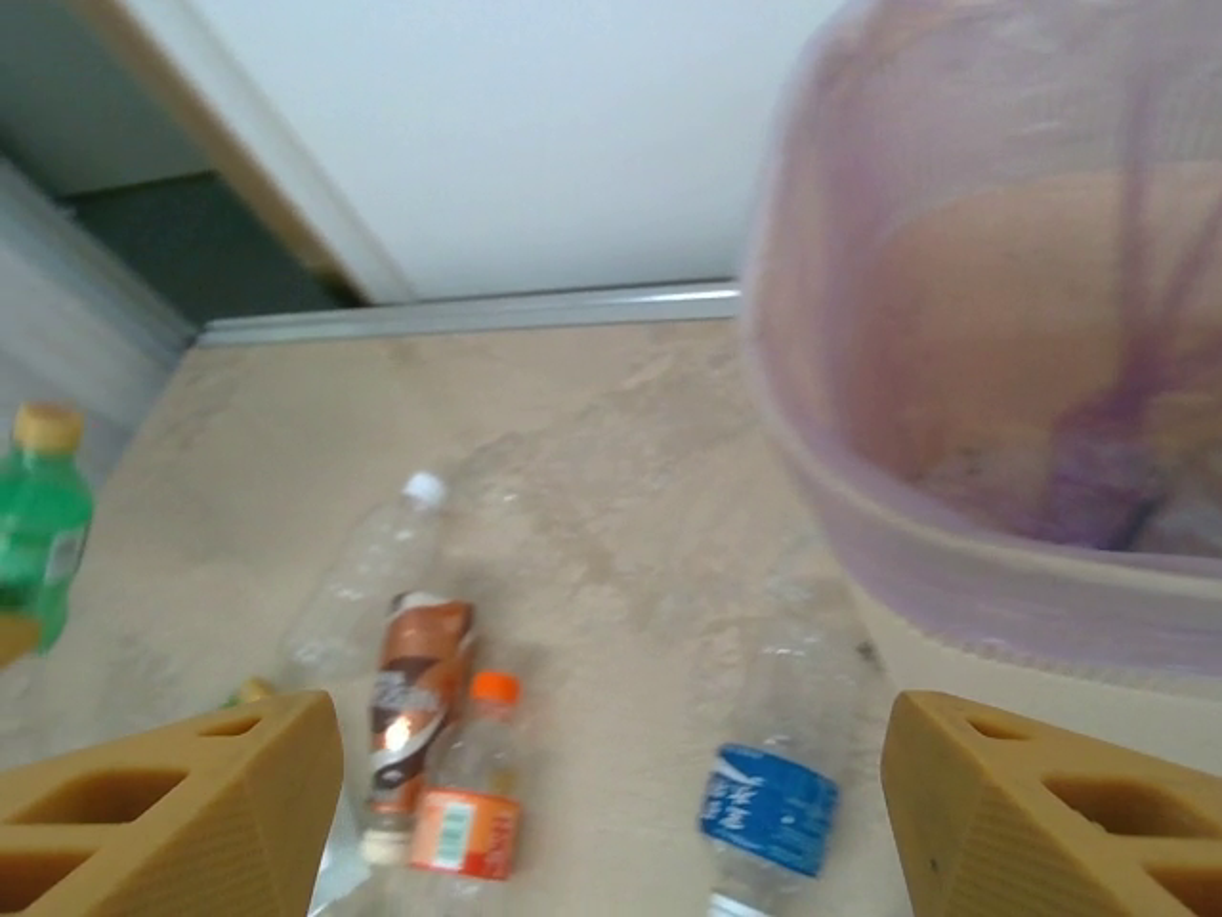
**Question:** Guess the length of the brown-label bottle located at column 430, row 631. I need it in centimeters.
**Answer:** 13.3 cm

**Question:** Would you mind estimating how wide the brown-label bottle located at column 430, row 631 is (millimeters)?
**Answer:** 51 mm

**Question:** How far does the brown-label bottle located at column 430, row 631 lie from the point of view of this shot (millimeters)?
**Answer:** 489 mm

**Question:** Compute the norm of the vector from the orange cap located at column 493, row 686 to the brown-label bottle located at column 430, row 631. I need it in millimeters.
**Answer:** 56 mm

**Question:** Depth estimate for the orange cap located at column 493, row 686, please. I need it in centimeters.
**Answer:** 47.1 cm

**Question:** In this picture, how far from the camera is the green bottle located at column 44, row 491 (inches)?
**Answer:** 16.3 in

